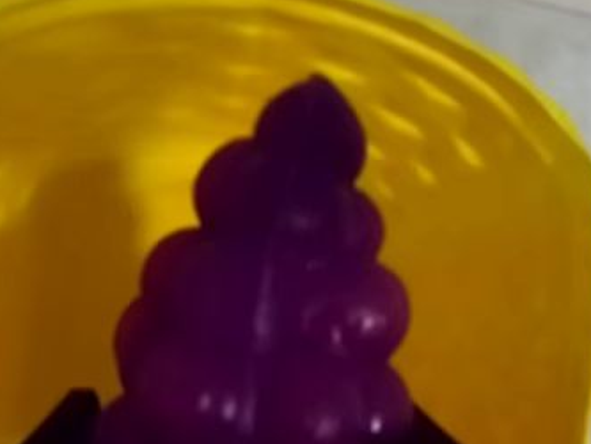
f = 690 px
Does the surface at 457,407 appear closer to the camera than the surface at 263,166 in this picture?
(A) Yes
(B) No
B

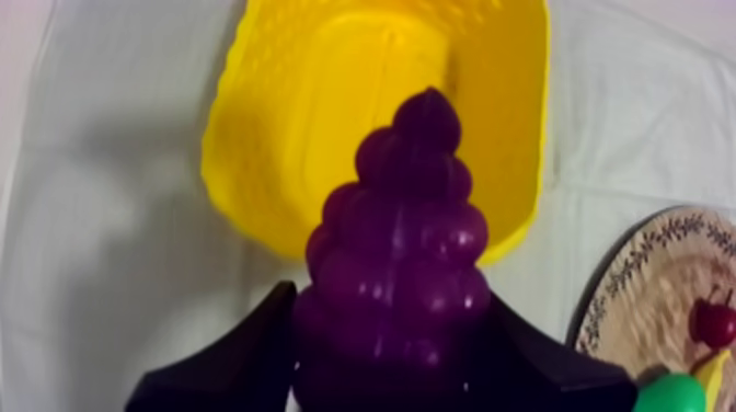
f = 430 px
Does the surface at 705,266 appear closer to the camera than the yellow woven basket at 504,132 in this picture?
(A) No
(B) Yes
A

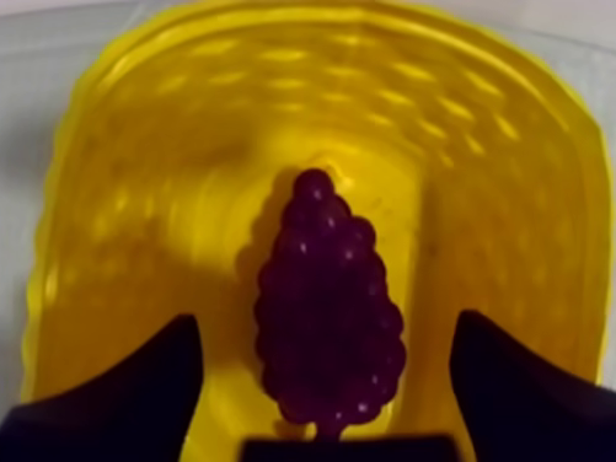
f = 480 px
Does the yellow basket at 149,184 appear closer to the camera than the surface at 96,214 in this picture?
(A) No
(B) Yes
A

